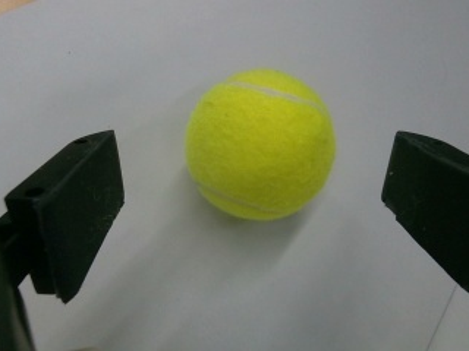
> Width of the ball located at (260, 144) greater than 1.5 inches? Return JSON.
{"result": true}
